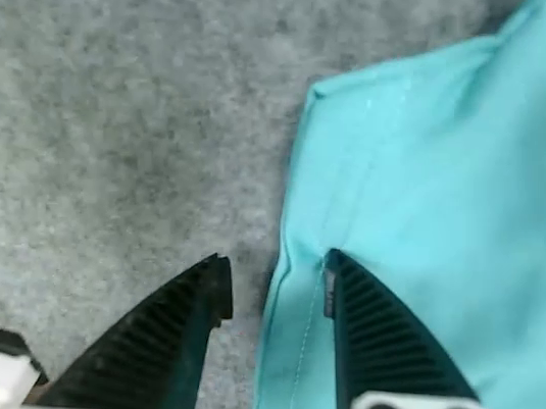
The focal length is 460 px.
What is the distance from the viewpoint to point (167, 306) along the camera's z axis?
0.105 m

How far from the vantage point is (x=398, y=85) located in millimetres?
97

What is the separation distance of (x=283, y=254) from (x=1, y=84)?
80 mm

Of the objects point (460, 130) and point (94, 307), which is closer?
point (460, 130)

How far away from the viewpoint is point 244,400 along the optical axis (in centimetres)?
16.3

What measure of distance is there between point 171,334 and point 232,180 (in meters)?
0.040

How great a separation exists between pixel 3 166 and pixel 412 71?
10.2 cm

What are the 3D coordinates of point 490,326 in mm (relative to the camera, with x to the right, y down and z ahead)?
(57, 32, 124)

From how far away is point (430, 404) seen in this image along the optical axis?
0.076 m

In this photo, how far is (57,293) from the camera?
142 mm

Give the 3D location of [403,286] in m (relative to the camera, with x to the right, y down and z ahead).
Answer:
(0.035, 0.022, 0.125)

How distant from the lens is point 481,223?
11.3cm

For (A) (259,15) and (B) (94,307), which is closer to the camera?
(A) (259,15)

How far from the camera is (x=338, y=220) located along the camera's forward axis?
0.381 ft

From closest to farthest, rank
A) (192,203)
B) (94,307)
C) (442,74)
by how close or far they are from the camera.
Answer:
(442,74)
(192,203)
(94,307)

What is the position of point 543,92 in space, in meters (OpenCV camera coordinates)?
(0.054, -0.022, 0.094)

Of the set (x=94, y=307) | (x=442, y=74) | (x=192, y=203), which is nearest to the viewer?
(x=442, y=74)

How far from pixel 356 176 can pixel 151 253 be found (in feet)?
0.202

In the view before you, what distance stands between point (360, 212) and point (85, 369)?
2.74 inches

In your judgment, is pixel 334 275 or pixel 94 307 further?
pixel 94 307

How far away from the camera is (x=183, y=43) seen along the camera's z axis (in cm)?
9.9

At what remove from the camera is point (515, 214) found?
0.361 ft

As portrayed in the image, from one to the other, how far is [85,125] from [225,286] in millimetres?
53
